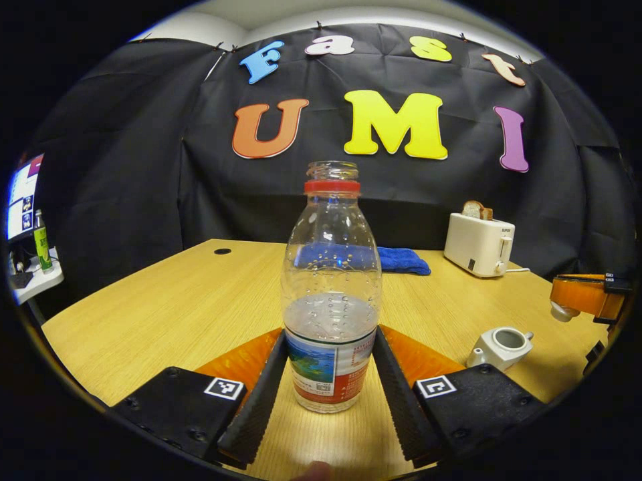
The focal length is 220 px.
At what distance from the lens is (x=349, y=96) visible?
55.8 centimetres

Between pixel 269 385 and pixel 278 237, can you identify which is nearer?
pixel 269 385

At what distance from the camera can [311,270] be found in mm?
104

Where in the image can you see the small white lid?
(560, 311)

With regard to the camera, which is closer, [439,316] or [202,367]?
[202,367]

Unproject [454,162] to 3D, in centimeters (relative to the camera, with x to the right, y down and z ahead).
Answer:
(43.1, -29.4, 55.6)

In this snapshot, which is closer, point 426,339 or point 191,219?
point 426,339

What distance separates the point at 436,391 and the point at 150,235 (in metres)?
0.853

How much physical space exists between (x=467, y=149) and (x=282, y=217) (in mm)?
682

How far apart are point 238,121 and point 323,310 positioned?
2.680 feet

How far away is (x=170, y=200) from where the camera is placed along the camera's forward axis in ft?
2.099

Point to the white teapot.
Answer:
(500,345)

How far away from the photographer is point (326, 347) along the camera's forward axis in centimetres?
10.3

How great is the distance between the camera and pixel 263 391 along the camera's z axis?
0.073 metres

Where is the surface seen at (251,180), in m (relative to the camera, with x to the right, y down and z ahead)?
(-0.231, -0.223, 0.652)

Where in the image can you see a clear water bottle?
[330,294]

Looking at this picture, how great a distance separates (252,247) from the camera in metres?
0.633

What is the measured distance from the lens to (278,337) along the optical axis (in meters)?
0.125

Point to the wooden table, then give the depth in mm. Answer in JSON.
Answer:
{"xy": [174, 314], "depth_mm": 249}

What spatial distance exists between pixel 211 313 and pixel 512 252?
3.162 feet

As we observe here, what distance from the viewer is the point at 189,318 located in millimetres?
246

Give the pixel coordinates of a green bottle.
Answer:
(42, 235)
